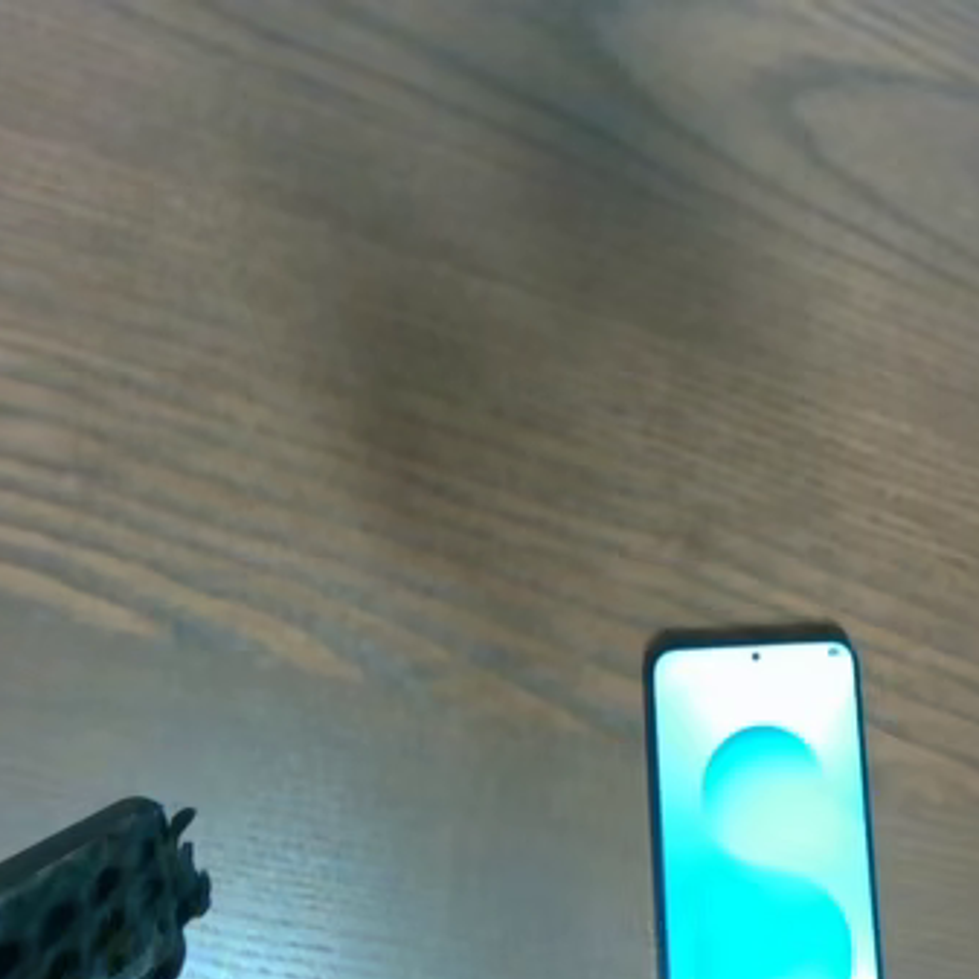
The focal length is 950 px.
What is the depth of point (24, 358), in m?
0.29
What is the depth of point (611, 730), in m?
0.31
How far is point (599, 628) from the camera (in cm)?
31.7
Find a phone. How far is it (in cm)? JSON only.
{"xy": [765, 855], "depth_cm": 30.8}
